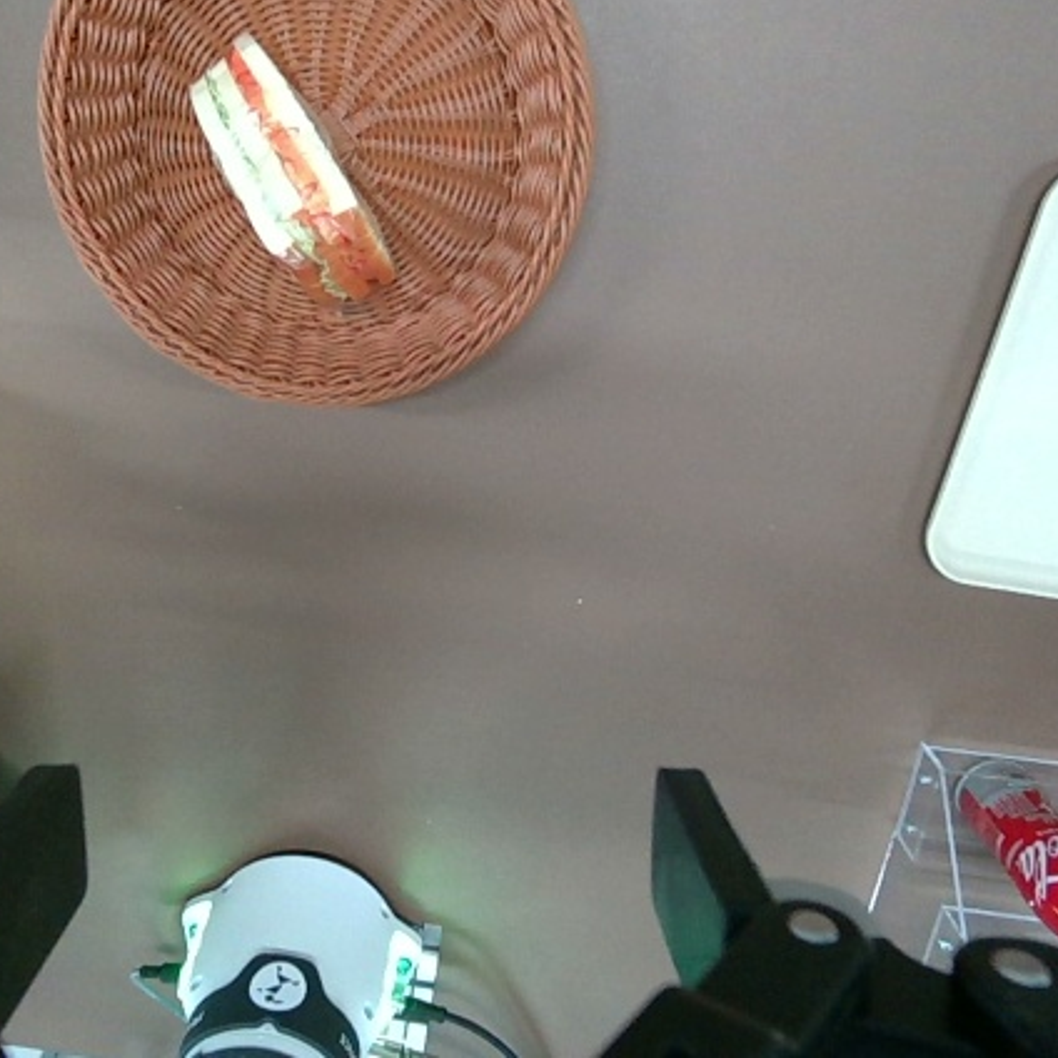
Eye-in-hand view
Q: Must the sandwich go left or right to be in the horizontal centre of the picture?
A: right
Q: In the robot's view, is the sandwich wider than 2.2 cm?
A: yes
